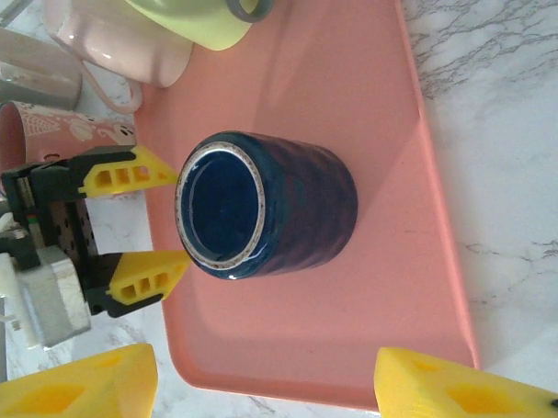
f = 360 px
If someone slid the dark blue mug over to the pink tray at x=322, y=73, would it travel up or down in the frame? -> up
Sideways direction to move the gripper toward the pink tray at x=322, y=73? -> right
